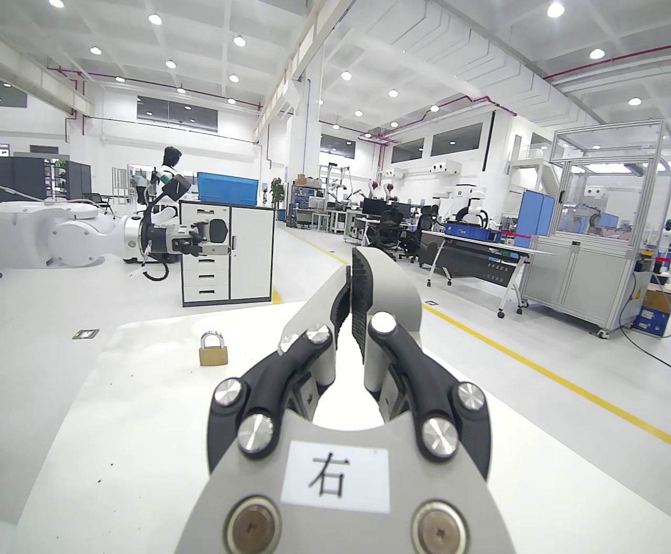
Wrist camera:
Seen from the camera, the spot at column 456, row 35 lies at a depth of 346 cm.
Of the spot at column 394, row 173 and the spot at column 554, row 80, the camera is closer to the spot at column 554, row 80.
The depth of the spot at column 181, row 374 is 41 cm.
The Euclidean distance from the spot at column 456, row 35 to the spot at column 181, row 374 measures 511 cm.
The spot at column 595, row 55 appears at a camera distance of 371 cm.
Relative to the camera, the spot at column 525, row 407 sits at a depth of 141 cm.
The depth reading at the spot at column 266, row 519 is 5 cm.
